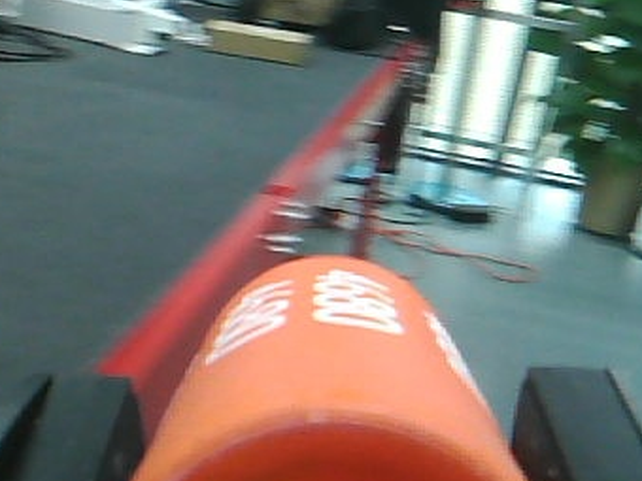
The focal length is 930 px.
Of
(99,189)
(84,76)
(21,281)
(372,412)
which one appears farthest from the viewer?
(84,76)

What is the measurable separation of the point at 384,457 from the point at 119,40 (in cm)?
207.3

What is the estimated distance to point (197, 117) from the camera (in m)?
1.583

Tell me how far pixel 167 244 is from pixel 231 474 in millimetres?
937

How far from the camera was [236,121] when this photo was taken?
1586 millimetres

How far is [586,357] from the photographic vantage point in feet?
8.641

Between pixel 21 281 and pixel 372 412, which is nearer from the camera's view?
pixel 372 412

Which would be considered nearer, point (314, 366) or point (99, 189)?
point (314, 366)

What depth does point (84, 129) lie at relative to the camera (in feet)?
4.690

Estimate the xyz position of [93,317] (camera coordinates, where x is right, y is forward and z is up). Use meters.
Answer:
(-0.197, 0.829, -0.066)

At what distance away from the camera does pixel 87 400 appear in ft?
0.374

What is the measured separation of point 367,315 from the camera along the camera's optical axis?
12.9cm

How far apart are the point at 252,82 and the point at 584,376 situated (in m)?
1.835

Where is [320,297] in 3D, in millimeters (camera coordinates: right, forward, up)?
(0, 138, -8)

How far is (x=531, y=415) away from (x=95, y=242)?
0.915m

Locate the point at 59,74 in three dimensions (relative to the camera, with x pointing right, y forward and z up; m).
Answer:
(-0.487, 1.748, 0.310)

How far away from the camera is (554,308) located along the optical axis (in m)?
2.905

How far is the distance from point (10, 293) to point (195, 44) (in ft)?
4.810

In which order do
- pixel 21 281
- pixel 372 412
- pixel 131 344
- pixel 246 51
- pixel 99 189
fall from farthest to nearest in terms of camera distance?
pixel 246 51, pixel 99 189, pixel 21 281, pixel 131 344, pixel 372 412

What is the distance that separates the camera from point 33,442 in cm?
10.6

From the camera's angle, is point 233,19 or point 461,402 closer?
point 461,402

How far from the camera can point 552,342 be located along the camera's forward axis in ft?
8.786
